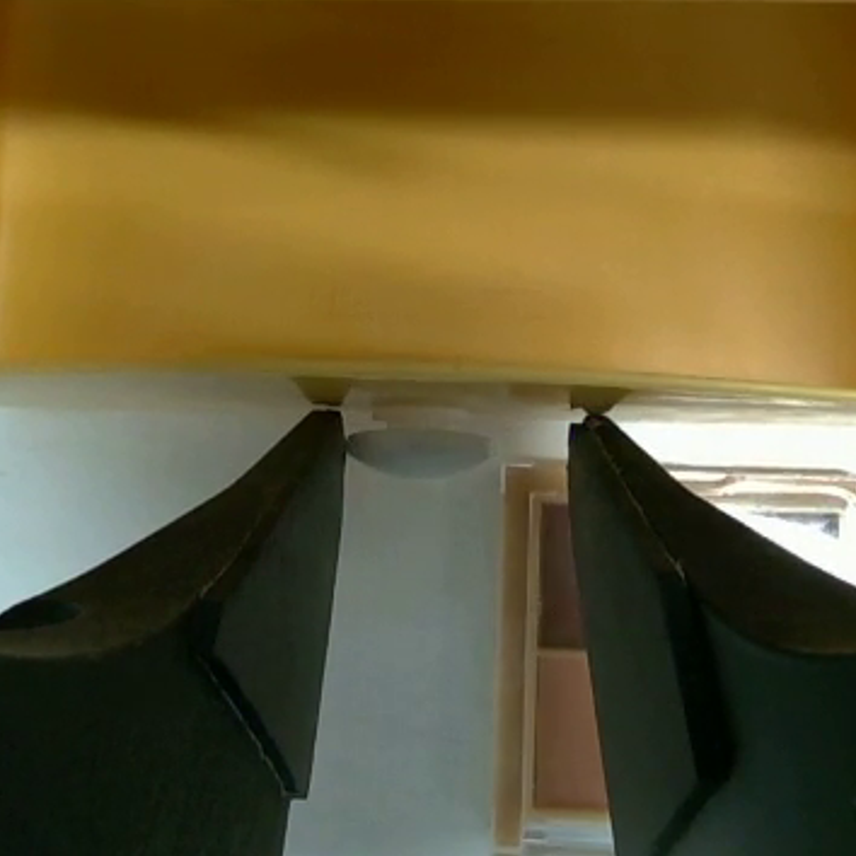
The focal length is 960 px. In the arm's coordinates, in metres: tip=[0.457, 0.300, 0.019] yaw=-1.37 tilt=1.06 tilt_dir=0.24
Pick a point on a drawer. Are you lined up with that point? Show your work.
Drawer: at (837, 206)
Where the gripper would land if lowered vertically: (465, 443)
Error right in the image ≈ 0.071 m
Error up in the image ≈ 0.045 m
Image right, in the arm's axes = (cos(yaw), sin(yaw)) = (cos(-1.37), sin(-1.37)) = (0.199, -0.980)
Image up, in the arm's axes = (-sin(yaw), cos(yaw)) = (0.980, 0.199)
Move = error right × image right + error up × image up = 0.071 × (0.199, -0.980) + 0.045 × (0.980, 0.199) = (0.058, -0.061) m
Target = tip + move = (0.457, 0.300) + (0.058, -0.061) = (0.515, 0.239) m
Distance to move = √(0.058² + (-0.061)²) = 0.084 m
Lined up (within 0.02 m)? 0.084 ≥ 0.02, so no
